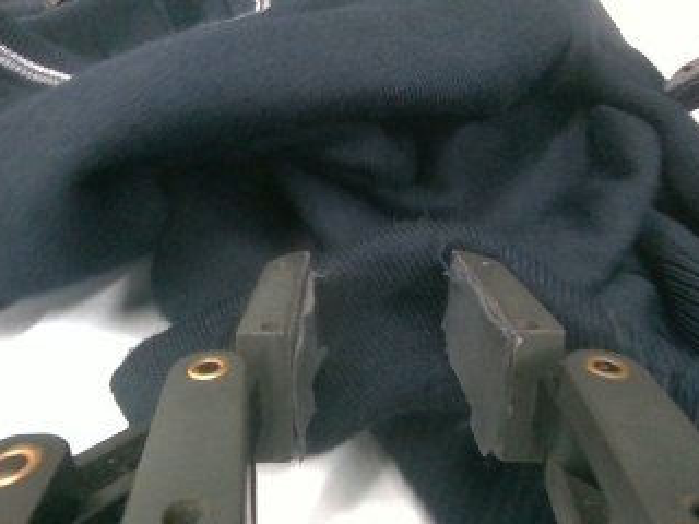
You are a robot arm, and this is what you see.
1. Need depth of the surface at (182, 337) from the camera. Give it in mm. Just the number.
105
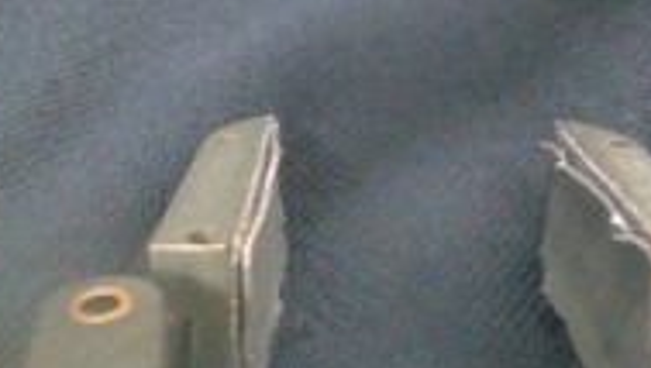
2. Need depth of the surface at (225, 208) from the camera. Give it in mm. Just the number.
79
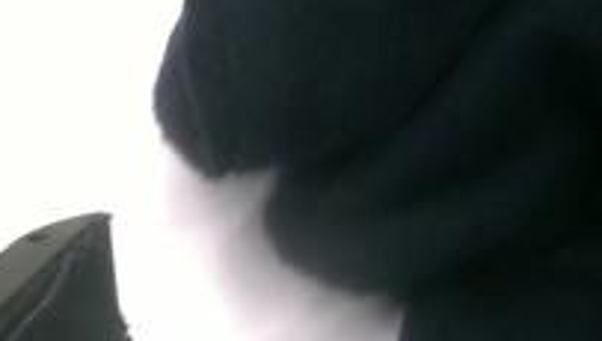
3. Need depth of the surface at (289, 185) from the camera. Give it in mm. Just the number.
148
